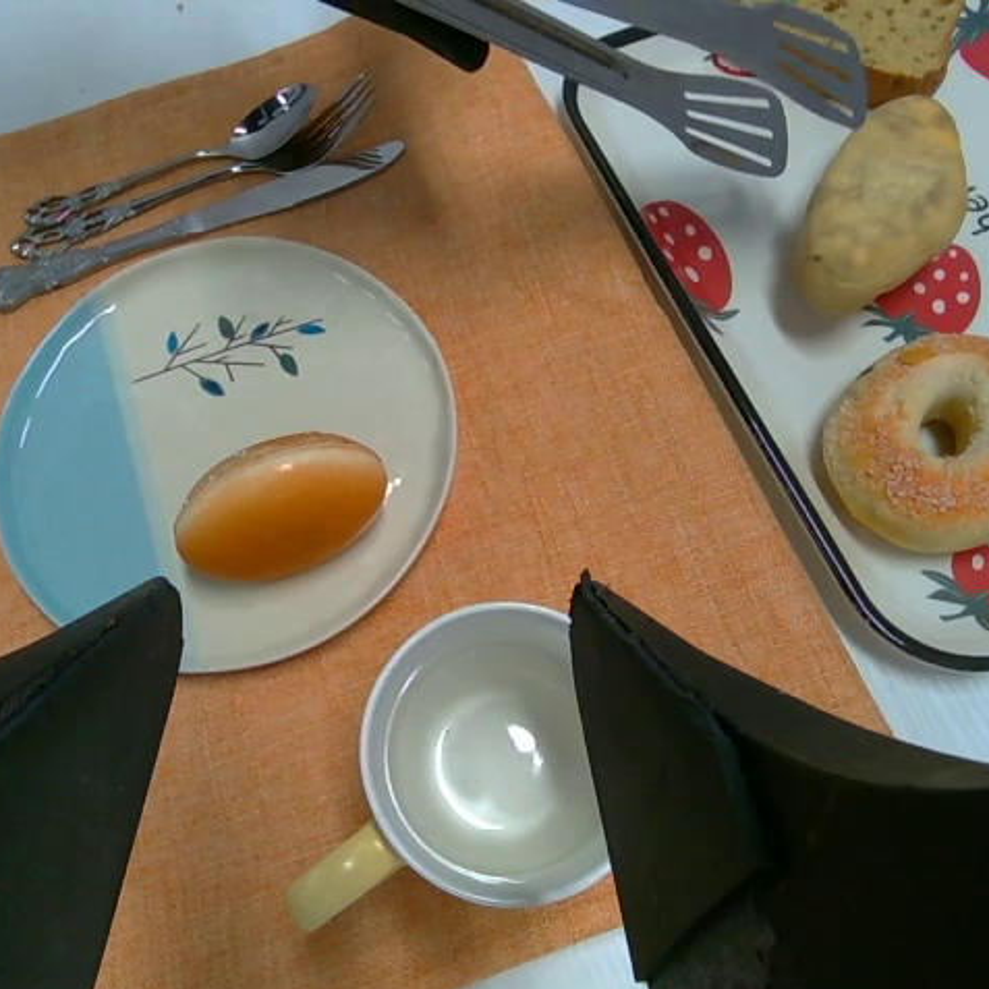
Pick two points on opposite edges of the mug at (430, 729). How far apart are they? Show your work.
Actual size ≈ 6.9 cm
Endpoints: (420, 631), (449, 893)
Size in pixels = √((449 - 420)² + (893 - 631)²) = 264 px
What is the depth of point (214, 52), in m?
0.463
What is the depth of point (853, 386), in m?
0.339
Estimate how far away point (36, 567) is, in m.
0.348
